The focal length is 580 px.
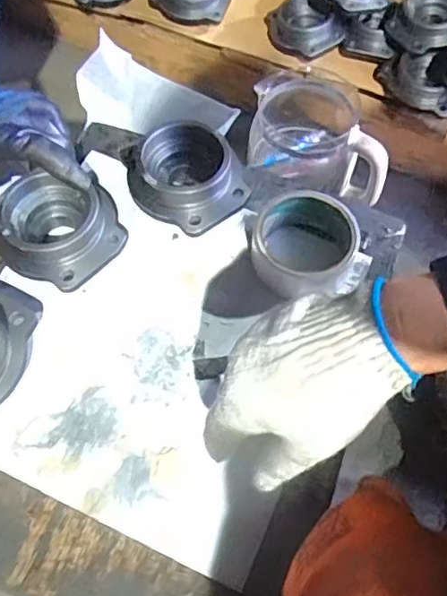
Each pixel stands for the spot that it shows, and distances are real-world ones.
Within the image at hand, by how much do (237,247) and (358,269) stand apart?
4.40 inches

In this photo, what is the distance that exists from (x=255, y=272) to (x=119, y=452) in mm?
194

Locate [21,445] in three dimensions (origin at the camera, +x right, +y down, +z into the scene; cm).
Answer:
(-15.6, 11.4, 45.2)

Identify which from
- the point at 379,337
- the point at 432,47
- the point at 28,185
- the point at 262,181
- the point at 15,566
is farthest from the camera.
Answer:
the point at 432,47

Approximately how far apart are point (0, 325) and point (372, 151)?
520 mm

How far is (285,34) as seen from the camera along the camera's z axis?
85.6 centimetres

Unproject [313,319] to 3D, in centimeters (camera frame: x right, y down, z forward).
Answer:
(4.6, 1.1, 29.7)

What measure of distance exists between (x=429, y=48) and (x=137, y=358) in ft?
2.053

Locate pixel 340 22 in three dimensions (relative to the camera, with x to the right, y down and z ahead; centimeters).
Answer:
(17.9, -41.9, 85.9)

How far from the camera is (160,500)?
1.423ft

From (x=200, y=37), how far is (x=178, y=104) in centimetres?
11.3

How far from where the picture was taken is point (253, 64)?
897mm

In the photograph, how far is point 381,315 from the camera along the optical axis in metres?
0.274

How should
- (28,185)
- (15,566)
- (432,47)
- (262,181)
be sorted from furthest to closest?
(432,47) → (262,181) → (28,185) → (15,566)

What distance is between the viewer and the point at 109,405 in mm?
465

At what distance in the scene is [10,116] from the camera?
0.491 meters

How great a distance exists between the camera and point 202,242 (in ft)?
1.750

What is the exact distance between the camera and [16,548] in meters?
0.430

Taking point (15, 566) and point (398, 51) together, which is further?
point (398, 51)

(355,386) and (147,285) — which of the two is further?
(147,285)

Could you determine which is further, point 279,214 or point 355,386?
point 279,214

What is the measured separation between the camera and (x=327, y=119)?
2.944 ft

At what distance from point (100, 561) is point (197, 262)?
253mm
